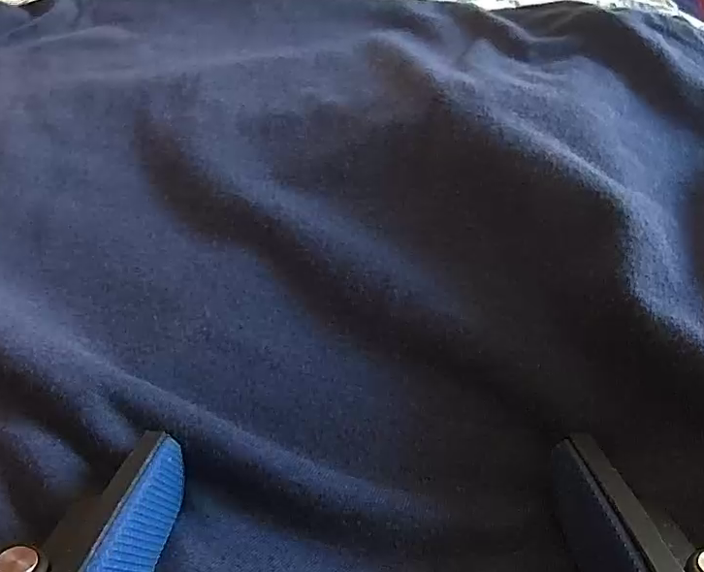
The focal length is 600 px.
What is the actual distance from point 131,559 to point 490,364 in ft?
0.26

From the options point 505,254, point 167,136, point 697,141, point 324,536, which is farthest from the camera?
point 167,136

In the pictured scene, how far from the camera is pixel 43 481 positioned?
0.11 metres

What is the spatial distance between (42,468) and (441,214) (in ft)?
0.37

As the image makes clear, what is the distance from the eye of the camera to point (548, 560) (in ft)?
0.32

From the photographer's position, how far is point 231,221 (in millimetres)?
169

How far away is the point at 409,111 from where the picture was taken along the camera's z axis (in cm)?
17.7

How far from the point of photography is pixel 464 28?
0.776ft

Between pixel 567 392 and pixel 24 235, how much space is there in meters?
0.17

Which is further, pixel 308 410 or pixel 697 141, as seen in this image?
pixel 697 141

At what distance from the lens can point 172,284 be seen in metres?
0.15

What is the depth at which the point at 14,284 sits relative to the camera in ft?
0.52

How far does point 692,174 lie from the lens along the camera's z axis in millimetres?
151

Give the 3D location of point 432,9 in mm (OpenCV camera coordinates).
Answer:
(38, -132, 261)

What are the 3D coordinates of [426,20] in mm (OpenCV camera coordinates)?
(33, -120, 251)

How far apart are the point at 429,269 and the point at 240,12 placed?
0.21 meters

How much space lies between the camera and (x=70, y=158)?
19.9 cm

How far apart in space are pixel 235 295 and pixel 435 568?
0.08m

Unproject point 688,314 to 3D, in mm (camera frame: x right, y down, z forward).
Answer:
(70, 6, 111)

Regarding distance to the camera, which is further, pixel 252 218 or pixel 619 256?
pixel 252 218

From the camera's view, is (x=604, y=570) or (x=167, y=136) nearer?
(x=604, y=570)

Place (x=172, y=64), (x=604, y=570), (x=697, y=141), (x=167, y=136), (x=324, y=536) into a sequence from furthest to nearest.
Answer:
(x=172, y=64) > (x=167, y=136) > (x=697, y=141) > (x=324, y=536) > (x=604, y=570)

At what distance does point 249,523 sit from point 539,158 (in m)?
0.11
